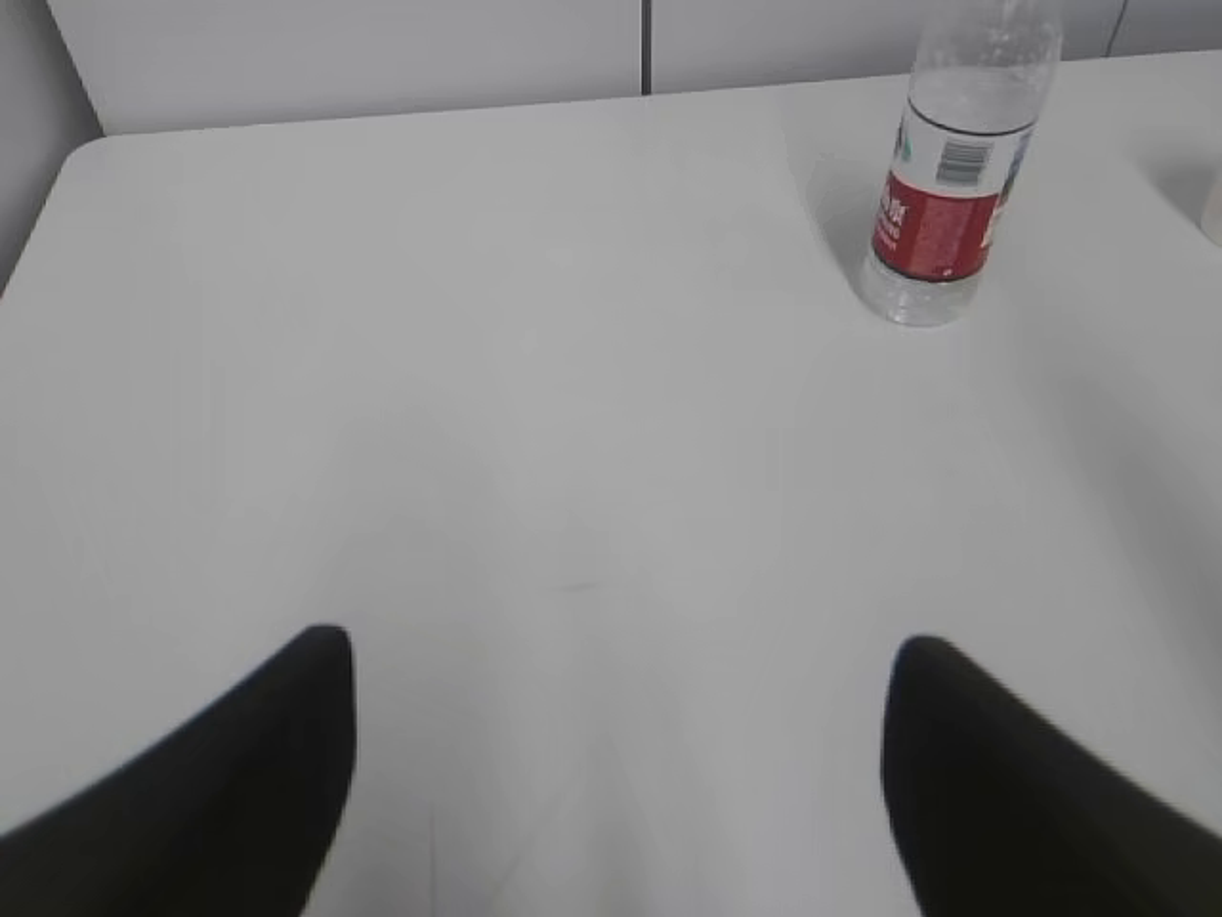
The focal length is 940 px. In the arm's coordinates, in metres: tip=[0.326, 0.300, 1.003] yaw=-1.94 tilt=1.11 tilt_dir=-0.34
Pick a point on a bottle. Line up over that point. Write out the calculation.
Bottle: at (990, 52)
Spot straight below the gripper: below the picture
Error right in the picture ≈ 0.153 m
Error up in the picture ≈ 0.343 m
Picture right, in the arm's axes = (cos(yaw), sin(yaw)) = (cos(-1.94), sin(-1.94)) = (-0.361, -0.933)
Picture up, in the arm's axes = (-sin(yaw), cos(yaw)) = (0.933, -0.361)
Move = error right × picture right + error up × picture up = 0.153 × (-0.361, -0.933) + 0.343 × (0.933, -0.361) = (0.265, -0.267) m
Target = tip + move = (0.326, 0.300) + (0.265, -0.267) = (0.591, 0.033) m
Length of the move = √(0.265² + (-0.267)²) = 0.376 m
Lined up before moving (within 0.02 m)? 0.376 ≥ 0.02, so no
